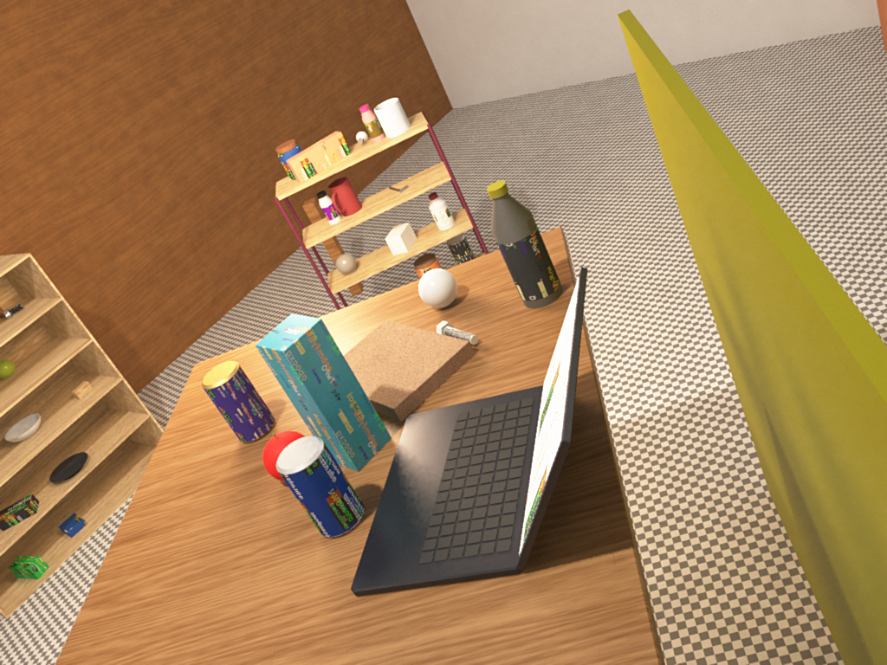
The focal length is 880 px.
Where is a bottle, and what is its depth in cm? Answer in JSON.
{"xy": [523, 248], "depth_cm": 131.9}
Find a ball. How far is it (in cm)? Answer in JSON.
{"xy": [437, 288], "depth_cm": 146.4}
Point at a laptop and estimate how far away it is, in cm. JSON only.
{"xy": [475, 480], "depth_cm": 107.6}
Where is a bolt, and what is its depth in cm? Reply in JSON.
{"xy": [456, 332], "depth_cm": 137.9}
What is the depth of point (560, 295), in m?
1.38
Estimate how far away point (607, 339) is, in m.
2.63
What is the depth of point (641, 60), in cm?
125.9
